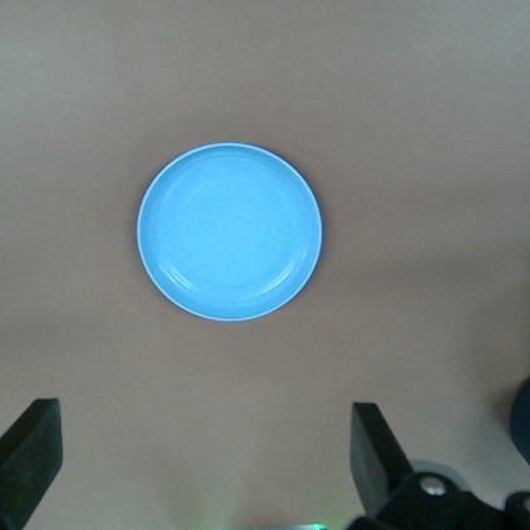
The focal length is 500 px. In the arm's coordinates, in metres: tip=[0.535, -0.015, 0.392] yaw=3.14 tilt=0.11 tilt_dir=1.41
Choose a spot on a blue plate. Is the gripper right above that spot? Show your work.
Blue plate: pixel (229, 230)
Going straight down, the gripper lands at: (236, 208)
Gap right in the picture ≈ -0.008 m
Gap up in the picture ≈ -0.024 m
Picture right, in the arm's axes = (cos(yaw), sin(yaw)) = (cos(3.14), sin(3.14)) = (-1.000, 0.002)
Picture up, in the arm's axes = (-sin(yaw), cos(yaw)) = (-0.002, -1.000)
Move = gap right × picture right + gap up × picture up = -0.008 × (-1.000, 0.002) + (-0.024) × (-0.002, -1.000) = (0.008, 0.024) m
Target = tip + move = (0.535, -0.015) + (0.008, 0.024) = (0.543, 0.009) m
Distance to move = √(0.008² + 0.024²) = 0.025 m
Lined up (within 0.02 m)? 0.025 ≥ 0.02, so no
